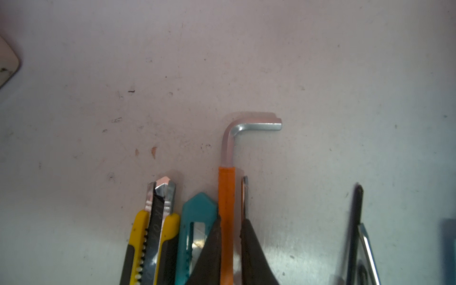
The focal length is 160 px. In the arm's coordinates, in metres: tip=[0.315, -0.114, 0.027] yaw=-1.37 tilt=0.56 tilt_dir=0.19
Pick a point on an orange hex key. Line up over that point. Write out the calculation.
Orange hex key: at (226, 188)
Spot straight below the gripper: (227, 224)
Error right in the picture ≈ -0.002 m
Error up in the picture ≈ 0.022 m
Picture right, in the arm's axes = (cos(yaw), sin(yaw)) = (cos(-1.37), sin(-1.37)) = (0.199, -0.980)
Picture up, in the arm's axes = (-sin(yaw), cos(yaw)) = (0.980, 0.199)
Move = error right × picture right + error up × picture up = -0.002 × (0.199, -0.980) + 0.022 × (0.980, 0.199) = (0.021, 0.006) m
Goal = tip + move = (0.315, -0.114) + (0.021, 0.006) = (0.336, -0.108) m
Distance to move = √(0.021² + 0.006²) = 0.022 m
Already lined up (within 0.02 m)? 0.022 ≥ 0.02, so no
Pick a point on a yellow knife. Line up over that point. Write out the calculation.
Yellow knife: at (158, 222)
Spot straight below the gripper: (227, 224)
Error right in the picture ≈ -0.047 m
Error up in the picture ≈ 0.000 m
Picture right, in the arm's axes = (cos(yaw), sin(yaw)) = (cos(-1.37), sin(-1.37)) = (0.199, -0.980)
Picture up, in the arm's axes = (-sin(yaw), cos(yaw)) = (0.980, 0.199)
Move = error right × picture right + error up × picture up = -0.047 × (0.199, -0.980) + 0.000 × (0.980, 0.199) = (-0.009, 0.046) m
Goal = tip + move = (0.315, -0.114) + (-0.009, 0.046) = (0.306, -0.068) m
Distance to move = √((-0.009)² + 0.046²) = 0.047 m
Already lined up (within 0.02 m)? 0.047 ≥ 0.02, so no
